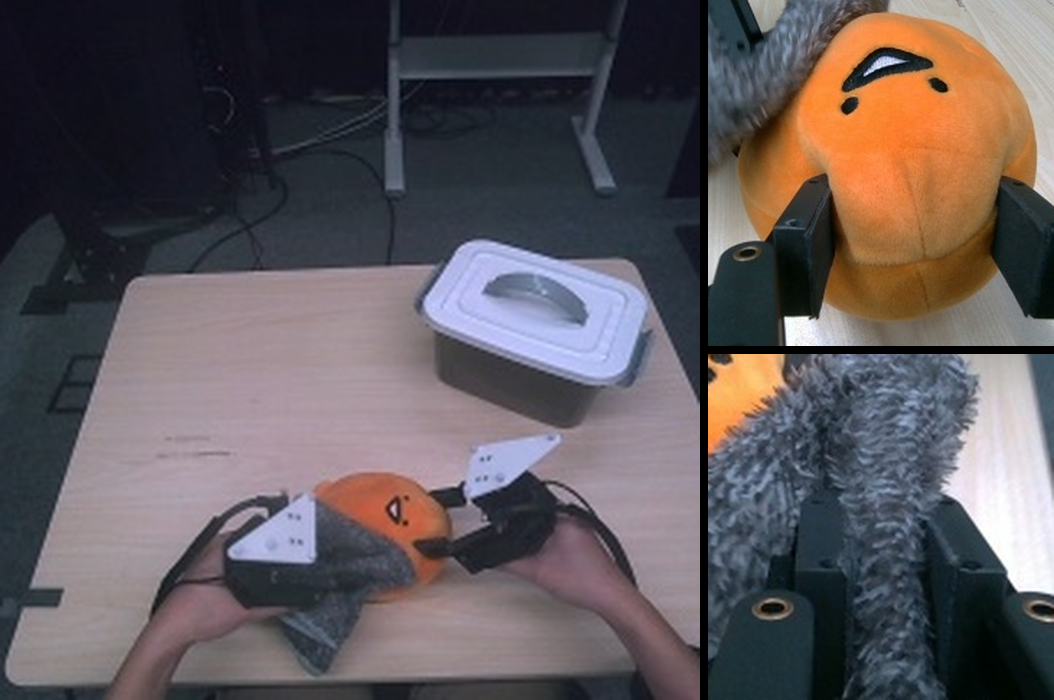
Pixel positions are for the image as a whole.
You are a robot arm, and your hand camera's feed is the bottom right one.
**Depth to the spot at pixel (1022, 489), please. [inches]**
9.0in

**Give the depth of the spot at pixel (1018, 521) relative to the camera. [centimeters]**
21.9cm

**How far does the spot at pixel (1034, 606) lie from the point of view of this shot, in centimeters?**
7.7cm

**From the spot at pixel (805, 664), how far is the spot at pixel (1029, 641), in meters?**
0.029m

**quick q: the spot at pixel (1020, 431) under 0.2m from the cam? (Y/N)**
N

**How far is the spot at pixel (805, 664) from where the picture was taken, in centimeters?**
6.1cm

